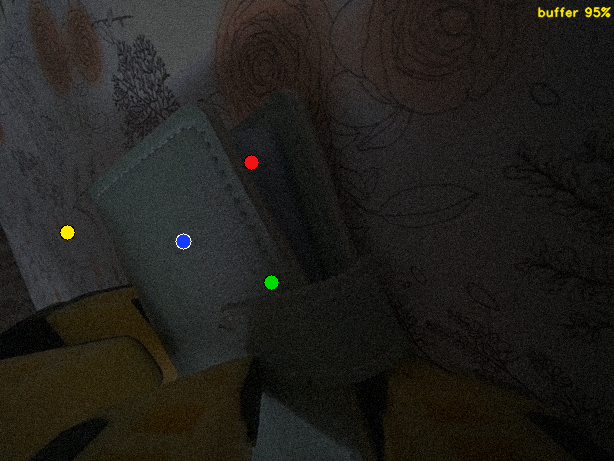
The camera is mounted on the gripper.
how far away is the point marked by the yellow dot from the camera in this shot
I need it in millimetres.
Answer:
roughly 261 mm
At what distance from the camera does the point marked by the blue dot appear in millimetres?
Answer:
roughly 88 mm
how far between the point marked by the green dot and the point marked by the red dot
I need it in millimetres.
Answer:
roughly 26 mm
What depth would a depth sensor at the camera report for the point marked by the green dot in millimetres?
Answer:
roughly 79 mm
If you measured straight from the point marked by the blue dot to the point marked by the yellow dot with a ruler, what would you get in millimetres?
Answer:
roughly 223 mm
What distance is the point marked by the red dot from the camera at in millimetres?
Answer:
roughly 79 mm
